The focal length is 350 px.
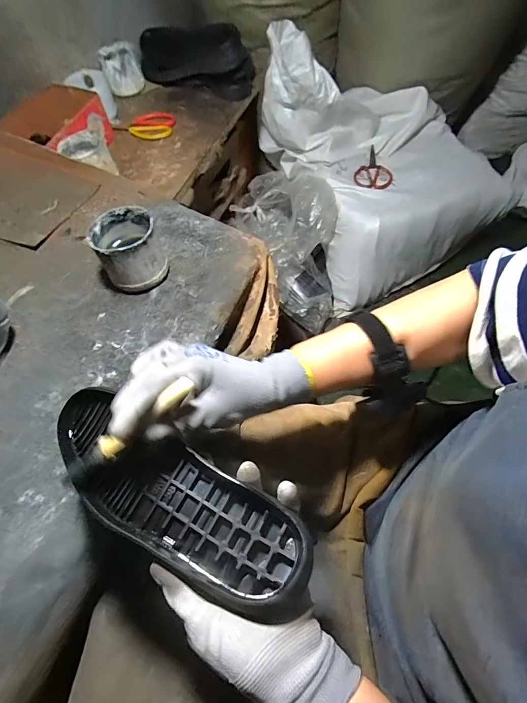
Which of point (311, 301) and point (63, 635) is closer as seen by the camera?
point (63, 635)

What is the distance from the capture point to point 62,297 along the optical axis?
55.0cm

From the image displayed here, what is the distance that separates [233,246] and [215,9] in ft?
3.716

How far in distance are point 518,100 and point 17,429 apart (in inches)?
75.18

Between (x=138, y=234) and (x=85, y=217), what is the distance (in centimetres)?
16.5

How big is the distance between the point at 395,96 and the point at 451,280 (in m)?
1.081

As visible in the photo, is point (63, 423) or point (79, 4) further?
point (79, 4)

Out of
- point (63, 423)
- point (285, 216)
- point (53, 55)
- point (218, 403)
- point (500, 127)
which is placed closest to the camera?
point (218, 403)

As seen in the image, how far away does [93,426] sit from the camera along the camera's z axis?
356mm

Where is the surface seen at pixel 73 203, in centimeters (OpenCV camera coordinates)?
(-35.7, -27.9, 66.2)

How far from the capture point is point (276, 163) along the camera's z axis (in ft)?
4.413

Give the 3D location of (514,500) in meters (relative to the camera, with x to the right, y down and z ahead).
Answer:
(0.134, 0.079, 0.188)

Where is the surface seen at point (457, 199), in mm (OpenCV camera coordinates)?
(591, -462, 1071)

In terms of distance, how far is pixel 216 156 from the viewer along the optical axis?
2.736 ft

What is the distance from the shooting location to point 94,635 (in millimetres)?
377

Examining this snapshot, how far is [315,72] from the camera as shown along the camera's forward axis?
35.12 inches

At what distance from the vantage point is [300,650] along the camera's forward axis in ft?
0.801

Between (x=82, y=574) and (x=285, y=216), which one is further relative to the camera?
(x=285, y=216)

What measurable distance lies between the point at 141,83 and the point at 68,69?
0.179 metres

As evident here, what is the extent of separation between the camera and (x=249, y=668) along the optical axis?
0.756 feet

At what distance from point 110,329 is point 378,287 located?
862mm

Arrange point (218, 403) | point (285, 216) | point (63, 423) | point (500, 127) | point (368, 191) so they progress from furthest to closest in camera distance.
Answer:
1. point (500, 127)
2. point (285, 216)
3. point (368, 191)
4. point (63, 423)
5. point (218, 403)

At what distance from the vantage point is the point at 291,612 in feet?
0.843
